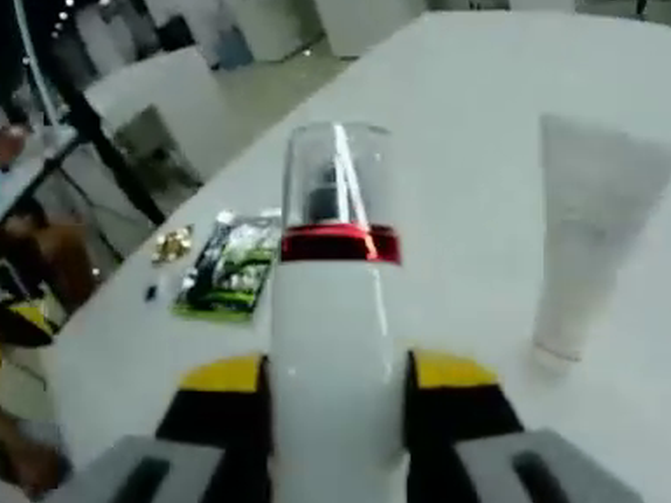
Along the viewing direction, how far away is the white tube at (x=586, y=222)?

11.9 centimetres from the camera.

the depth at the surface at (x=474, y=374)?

9.3 centimetres or so.

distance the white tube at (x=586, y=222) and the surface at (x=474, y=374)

About 7.8 centimetres.

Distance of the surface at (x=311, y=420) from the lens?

About 8.9 centimetres from the camera.

